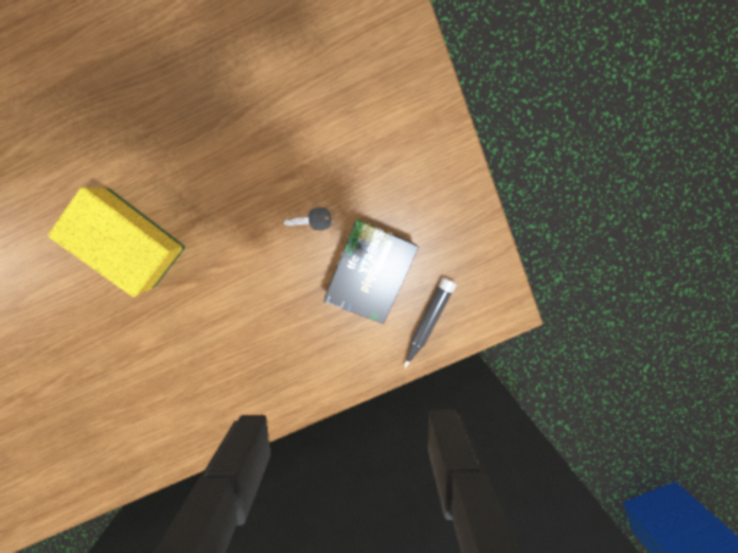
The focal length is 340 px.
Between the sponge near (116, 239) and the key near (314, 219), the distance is 0.19 m.
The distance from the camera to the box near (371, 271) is 0.34 m.
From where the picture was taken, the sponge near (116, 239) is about 0.33 m away.
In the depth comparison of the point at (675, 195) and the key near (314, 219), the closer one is the key near (314, 219).
